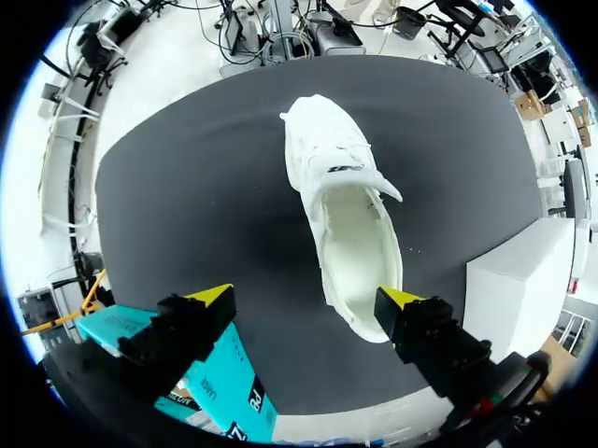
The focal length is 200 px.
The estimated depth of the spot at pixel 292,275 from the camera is 0.26 m.
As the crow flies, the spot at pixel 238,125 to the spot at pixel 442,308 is 0.31 m.
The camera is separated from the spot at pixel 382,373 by 0.26 m.
